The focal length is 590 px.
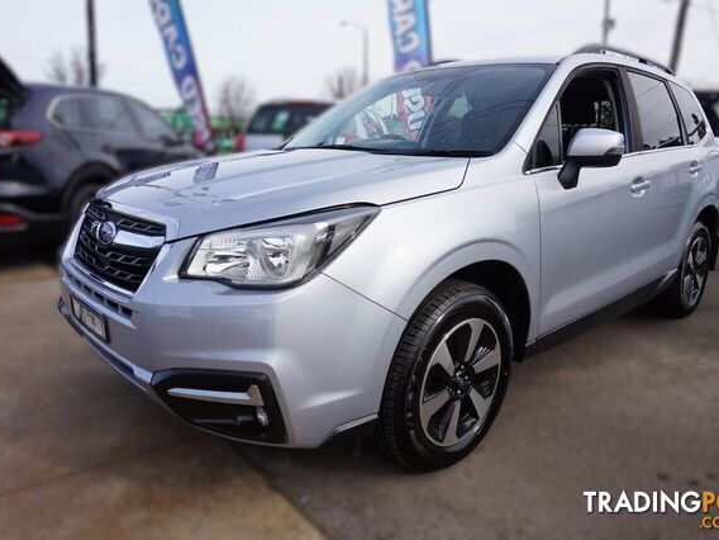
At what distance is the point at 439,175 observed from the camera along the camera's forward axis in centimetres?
209

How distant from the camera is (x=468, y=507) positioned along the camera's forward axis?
6.68ft

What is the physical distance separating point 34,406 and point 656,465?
276 centimetres

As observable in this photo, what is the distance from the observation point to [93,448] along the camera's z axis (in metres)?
2.46

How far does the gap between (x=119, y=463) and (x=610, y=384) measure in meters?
2.33

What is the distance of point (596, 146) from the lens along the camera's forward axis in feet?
7.72

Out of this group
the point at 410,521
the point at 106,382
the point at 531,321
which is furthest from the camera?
the point at 106,382

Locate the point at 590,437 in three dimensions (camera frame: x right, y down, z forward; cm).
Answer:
(98, 71, 247)

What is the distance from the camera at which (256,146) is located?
9.49m

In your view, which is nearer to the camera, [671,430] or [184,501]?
[184,501]

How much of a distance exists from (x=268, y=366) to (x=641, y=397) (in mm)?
2001

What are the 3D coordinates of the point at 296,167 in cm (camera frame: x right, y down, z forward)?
(-25, -41, 235)

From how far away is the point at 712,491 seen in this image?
2.09 m

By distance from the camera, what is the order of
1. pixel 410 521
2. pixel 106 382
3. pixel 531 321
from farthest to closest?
pixel 106 382
pixel 531 321
pixel 410 521

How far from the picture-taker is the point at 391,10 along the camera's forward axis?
11.8 m

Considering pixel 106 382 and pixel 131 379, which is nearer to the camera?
pixel 131 379

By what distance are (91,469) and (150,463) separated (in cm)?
21

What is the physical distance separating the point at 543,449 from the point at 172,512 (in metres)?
1.44

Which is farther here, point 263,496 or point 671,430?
point 671,430

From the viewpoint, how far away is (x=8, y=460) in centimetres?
238

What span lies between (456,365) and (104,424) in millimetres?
1612

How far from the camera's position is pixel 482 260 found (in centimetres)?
214

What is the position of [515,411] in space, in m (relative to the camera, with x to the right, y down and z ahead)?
(0.73, 0.66, 2.72)
